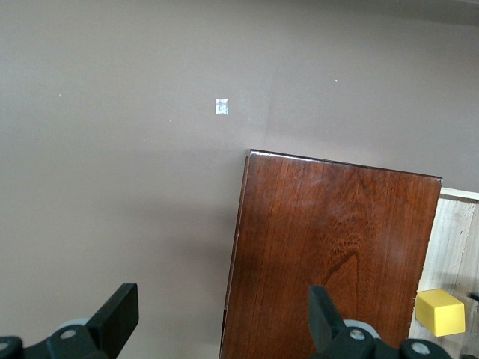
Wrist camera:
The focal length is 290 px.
Break down the path from the hand to the block into its three gripper-frame parts. Roughly is fine. Say it as you would aloud.
=> three hundred eighteen millimetres right, one hundred sixty-two millimetres down, two hundred sixty-eight millimetres forward
With 300 millimetres more along my pointing direction, would I still be short of the box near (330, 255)?
=> no
Quick one: is the box leftward of the tool tip?
=> no
